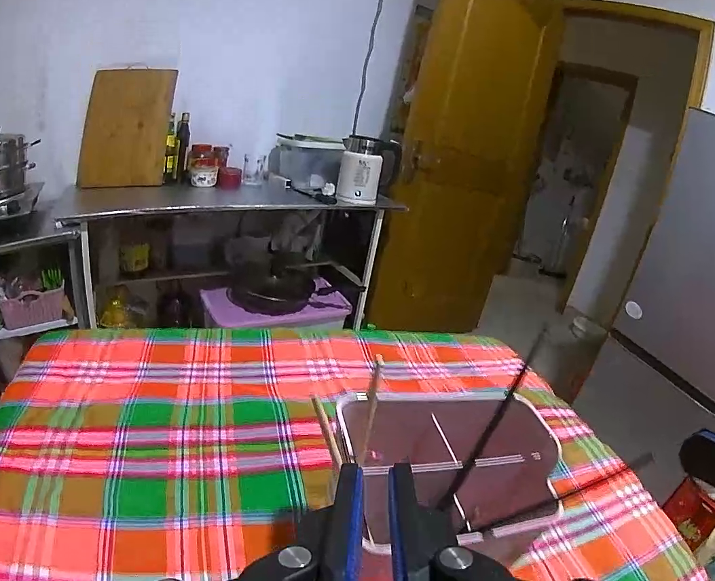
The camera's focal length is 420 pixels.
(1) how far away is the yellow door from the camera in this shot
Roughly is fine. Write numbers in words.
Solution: One hundred seventy centimetres
